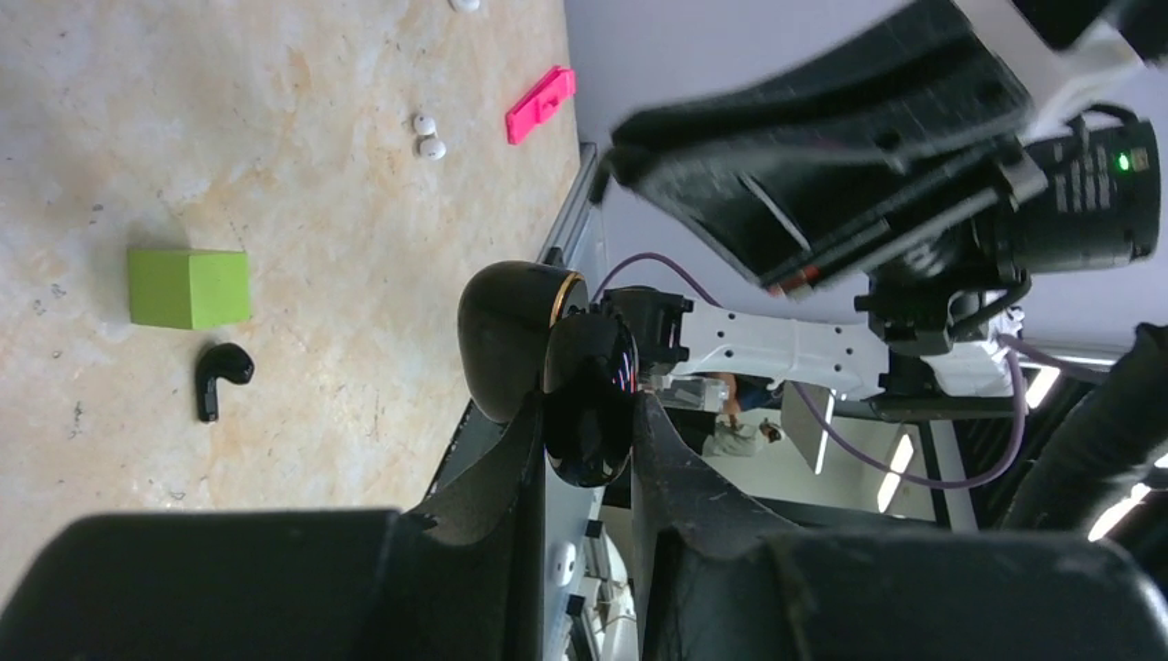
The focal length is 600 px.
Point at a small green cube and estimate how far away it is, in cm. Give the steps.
Pixel: (188, 282)
Edge pixels: (189, 251), (189, 328)
Apparent span = 328 - 251 = 77 px
Physical span ≈ 2.5 cm
Depth = focal length · physical span / apparent span = 600 · 2.5 / 77 = 19.5 cm
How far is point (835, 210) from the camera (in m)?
0.208
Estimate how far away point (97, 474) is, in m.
0.193
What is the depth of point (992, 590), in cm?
3.2
